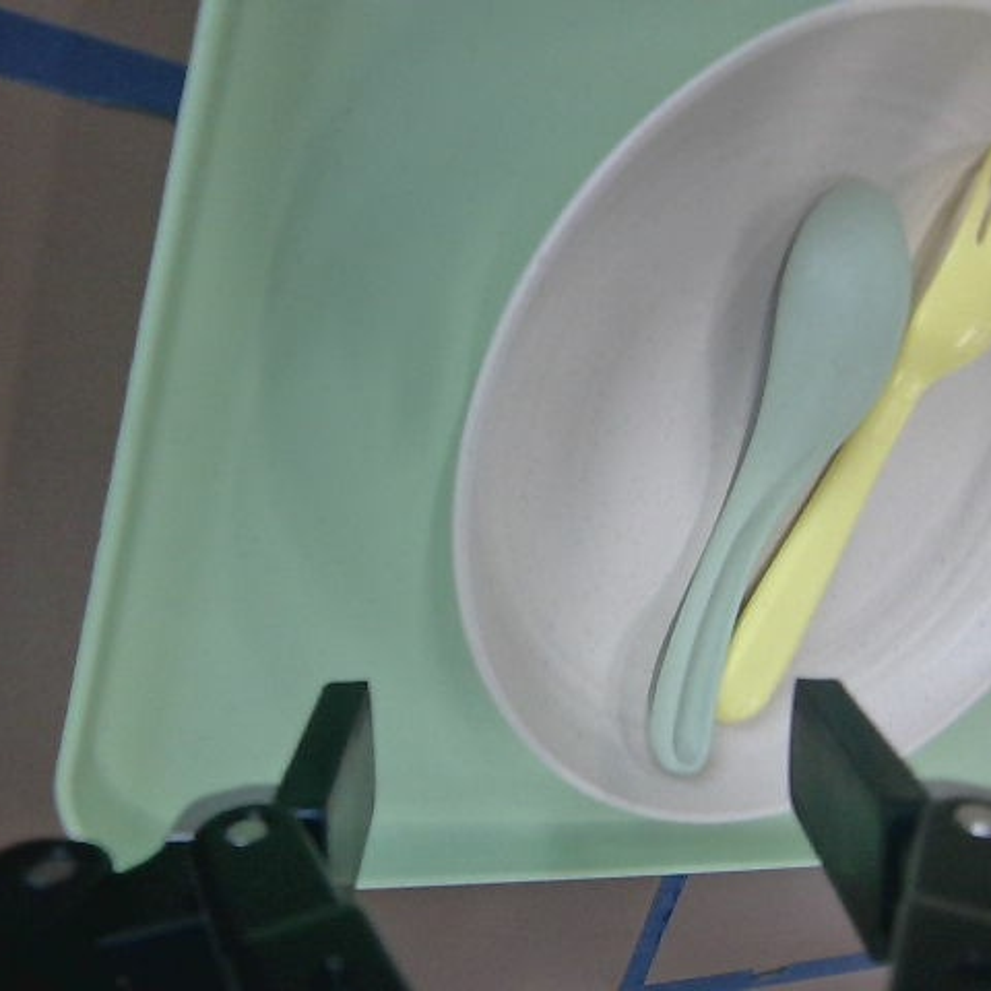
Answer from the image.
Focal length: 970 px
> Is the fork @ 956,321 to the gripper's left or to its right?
From what I can see, right.
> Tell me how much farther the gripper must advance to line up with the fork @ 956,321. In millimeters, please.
Close to 91 mm.
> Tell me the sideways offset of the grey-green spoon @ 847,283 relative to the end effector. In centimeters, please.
6.3 cm right.
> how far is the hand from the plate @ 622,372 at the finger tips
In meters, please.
About 0.090 m straight-line.
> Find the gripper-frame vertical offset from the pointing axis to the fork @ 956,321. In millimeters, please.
It's 63 mm up.
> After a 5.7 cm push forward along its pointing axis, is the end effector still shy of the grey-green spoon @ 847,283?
Yes
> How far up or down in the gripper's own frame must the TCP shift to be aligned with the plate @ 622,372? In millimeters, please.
Go 52 mm up.
